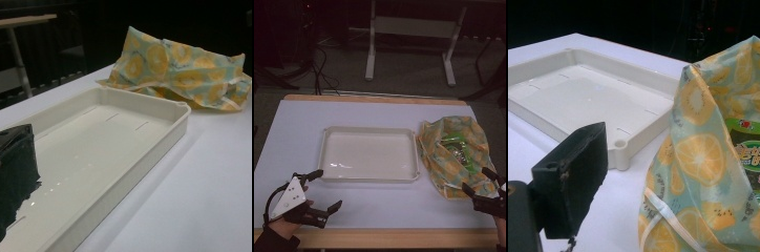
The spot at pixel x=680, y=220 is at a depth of seventeen centimetres.
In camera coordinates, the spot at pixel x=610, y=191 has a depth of twenty-six centimetres.
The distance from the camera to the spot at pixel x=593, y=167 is eight centimetres.
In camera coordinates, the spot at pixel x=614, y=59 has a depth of forty-eight centimetres.
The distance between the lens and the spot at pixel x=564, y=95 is forty-four centimetres.
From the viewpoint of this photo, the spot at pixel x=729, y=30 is one hundred ninety-five centimetres away.
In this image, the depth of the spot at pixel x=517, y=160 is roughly thirty-one centimetres.
